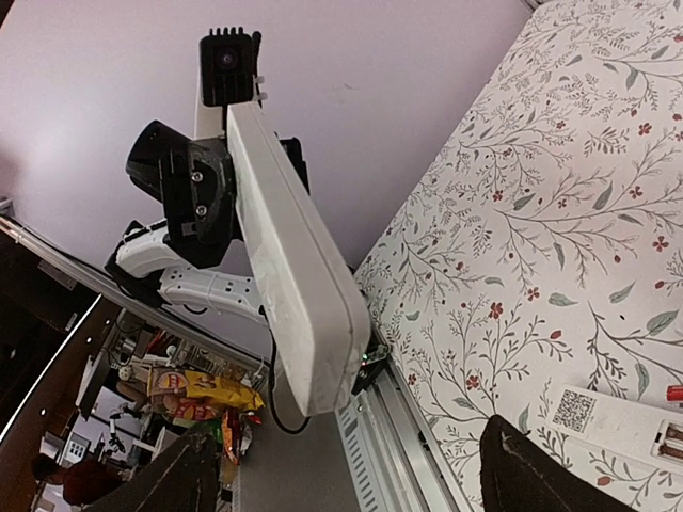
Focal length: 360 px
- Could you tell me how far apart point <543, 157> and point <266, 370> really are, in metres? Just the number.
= 0.684
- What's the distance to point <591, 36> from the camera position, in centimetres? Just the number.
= 38.2
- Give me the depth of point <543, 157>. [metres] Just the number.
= 0.387
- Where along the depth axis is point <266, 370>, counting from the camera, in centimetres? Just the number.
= 77.8
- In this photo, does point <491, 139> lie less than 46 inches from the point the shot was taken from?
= yes
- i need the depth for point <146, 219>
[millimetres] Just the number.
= 627
